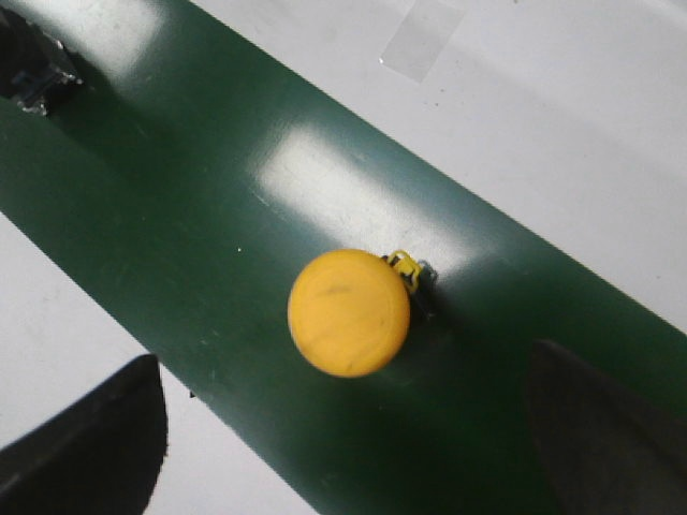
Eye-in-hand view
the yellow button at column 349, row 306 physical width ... 4 cm.
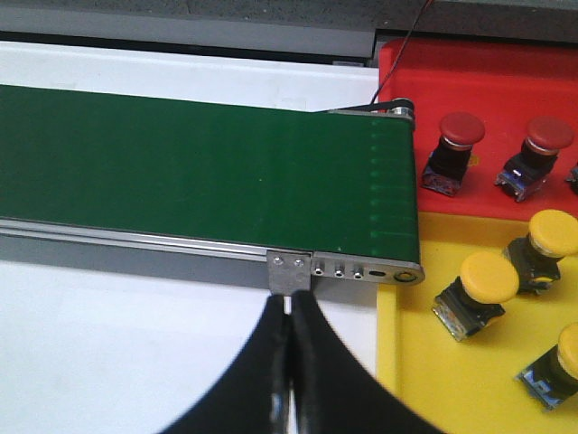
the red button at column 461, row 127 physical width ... 4 cm.
